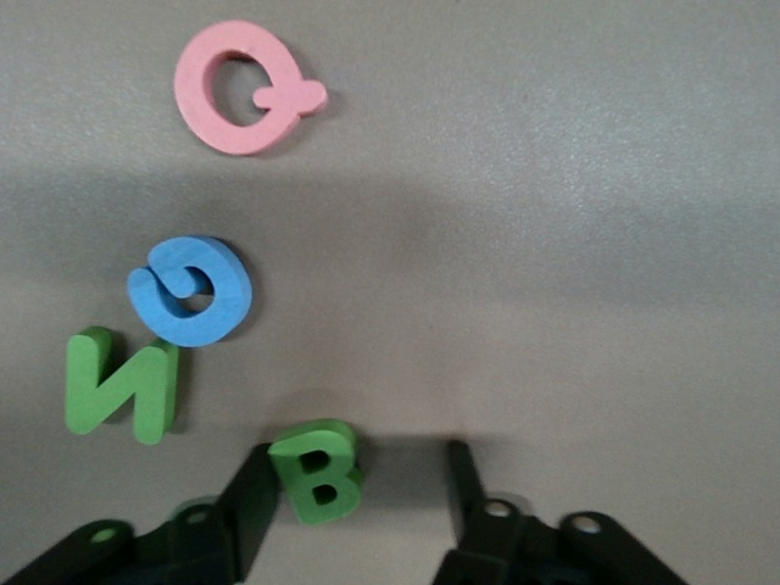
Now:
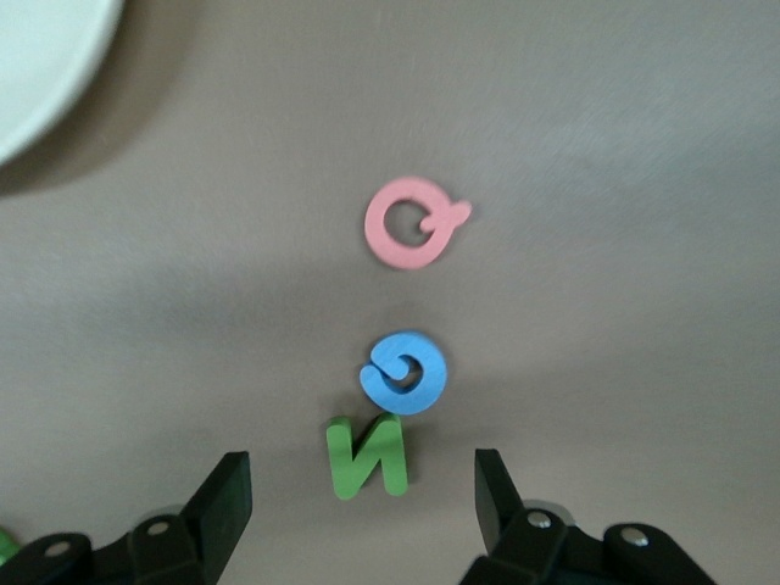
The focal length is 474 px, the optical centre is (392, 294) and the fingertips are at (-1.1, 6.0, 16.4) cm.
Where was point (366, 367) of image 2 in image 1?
[138, 270]
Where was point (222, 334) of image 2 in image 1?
out of view
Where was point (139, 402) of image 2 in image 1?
out of view
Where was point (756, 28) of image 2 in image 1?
out of view
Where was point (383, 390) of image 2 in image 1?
[155, 306]
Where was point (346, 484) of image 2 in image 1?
[83, 415]
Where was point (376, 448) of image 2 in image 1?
[131, 378]
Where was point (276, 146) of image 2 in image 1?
out of view
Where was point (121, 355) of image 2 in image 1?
out of view
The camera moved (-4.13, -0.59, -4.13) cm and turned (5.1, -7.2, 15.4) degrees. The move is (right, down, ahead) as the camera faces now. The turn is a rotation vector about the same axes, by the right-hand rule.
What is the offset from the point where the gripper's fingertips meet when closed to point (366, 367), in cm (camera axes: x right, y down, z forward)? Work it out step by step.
Match in image 1: (138, 270)
Lens distortion: small
Without the rotation = (138, 270) rotated by (-5.1, 7.2, -15.4) degrees = (216, 369)
Shift in x = 216 - 366 = -150 px
Pixels from centre = 216 - 392 = -176 px
Depth = (focal length * move right - pixels from centre * move ahead) / shift = (474 * (-4.13) - (-176) * (-4.13)) / (-150) = (-1957.62 - 726.88) / (-150) = -2684.5 / (-150) = 17.9 cm
Right of the camera = (x - centre x) * depth / focal length = (366 - 392) * 17.9 / 474 = -1.0 cm
Down from the camera = (y - centre y) * depth / focal length = (367 - 294) * 17.9 / 474 = 2.8 cm
Offset = (right, down, depth) - fingertips = (-1.0, 2.8, 17.9) - (-1.1, 6.0, 16.4) = (0.1, -3.2, 1.5) cm
Between the fingers? no
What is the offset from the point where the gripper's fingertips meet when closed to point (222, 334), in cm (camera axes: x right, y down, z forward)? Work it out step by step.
Match in image 1: out of view, so can't triangulate
Depth by eye ≈ 18.7 cm
Right of the camera = (x - centre x) * depth / focal length = (222 - 392) * 18.7 / 474 = -6.7 cm
Down from the camera = (y - centre y) * depth / focal length = (334 - 294) * 18.7 / 474 = 1.6 cm
Offset = (right, down, depth) - fingertips = (-6.7, 1.6, 18.7) - (-1.1, 6.0, 16.4) = (-5.6, -4.4, 2.3) cm
Between the fingers? no
